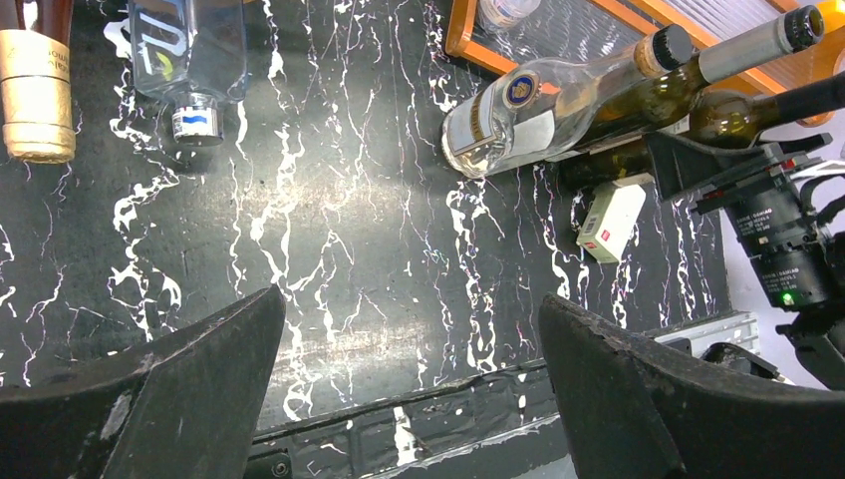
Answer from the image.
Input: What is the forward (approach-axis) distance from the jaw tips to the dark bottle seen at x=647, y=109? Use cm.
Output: 25.6 cm
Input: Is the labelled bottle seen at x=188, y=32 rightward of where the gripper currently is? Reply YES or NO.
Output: NO
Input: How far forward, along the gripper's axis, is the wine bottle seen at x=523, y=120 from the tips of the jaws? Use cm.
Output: 24.4 cm
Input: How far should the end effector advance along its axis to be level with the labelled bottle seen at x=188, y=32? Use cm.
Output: 21.5 cm
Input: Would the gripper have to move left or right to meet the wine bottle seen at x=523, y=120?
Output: right
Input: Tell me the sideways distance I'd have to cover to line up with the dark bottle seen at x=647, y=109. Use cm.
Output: right 21.1 cm
